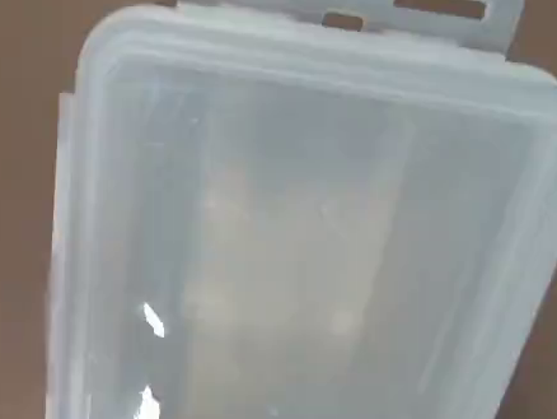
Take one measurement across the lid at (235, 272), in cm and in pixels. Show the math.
True size ≈ 16.7 cm
Edge pixels: (54, 243), (531, 320)
Size in the image = √((531 − 54)² + (320 − 243)²) = 483 px
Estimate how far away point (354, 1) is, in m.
0.234
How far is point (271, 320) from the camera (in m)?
0.281
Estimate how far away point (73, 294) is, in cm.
17.4
